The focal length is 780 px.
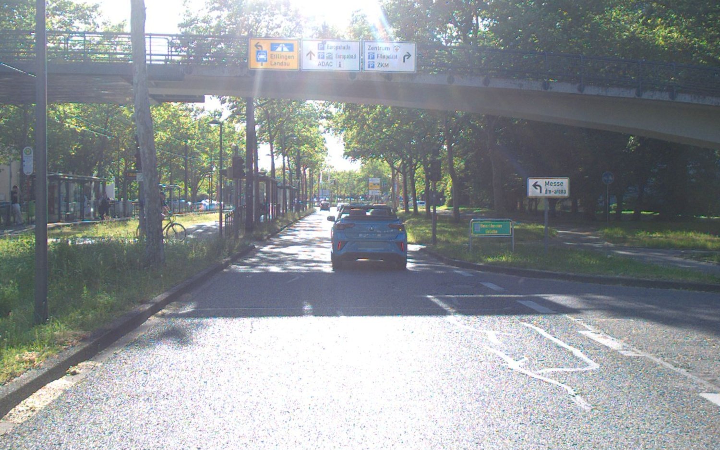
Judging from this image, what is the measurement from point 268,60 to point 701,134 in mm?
16160

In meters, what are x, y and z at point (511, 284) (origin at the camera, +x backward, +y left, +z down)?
(-14.64, -2.82, 1.06)

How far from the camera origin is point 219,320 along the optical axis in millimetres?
9850

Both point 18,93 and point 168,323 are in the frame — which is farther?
point 18,93

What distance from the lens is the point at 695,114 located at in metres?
28.9

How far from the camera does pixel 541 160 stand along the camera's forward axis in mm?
62469

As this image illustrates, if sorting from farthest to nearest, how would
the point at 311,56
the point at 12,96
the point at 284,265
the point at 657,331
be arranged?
1. the point at 12,96
2. the point at 311,56
3. the point at 284,265
4. the point at 657,331

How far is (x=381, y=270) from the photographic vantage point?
17704mm

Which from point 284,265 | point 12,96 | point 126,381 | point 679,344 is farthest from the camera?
point 12,96

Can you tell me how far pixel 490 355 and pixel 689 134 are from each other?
79.4ft

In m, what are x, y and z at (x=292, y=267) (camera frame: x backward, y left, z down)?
(-18.09, 1.58, 0.95)

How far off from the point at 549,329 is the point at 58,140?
6197 centimetres

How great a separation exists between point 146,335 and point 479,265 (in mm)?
11069

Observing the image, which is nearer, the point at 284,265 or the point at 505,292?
the point at 505,292

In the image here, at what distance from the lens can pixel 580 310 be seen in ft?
36.2

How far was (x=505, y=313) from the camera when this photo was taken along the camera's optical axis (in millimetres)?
10669

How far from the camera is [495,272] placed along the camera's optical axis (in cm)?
1747

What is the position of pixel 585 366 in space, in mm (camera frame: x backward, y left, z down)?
(-7413, -2116, 1261)

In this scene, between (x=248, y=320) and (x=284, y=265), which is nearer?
(x=248, y=320)

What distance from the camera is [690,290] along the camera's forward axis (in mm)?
14005

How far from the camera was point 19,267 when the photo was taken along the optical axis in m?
11.3

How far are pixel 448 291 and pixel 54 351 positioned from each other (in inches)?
302

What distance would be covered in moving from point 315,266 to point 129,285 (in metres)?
7.24
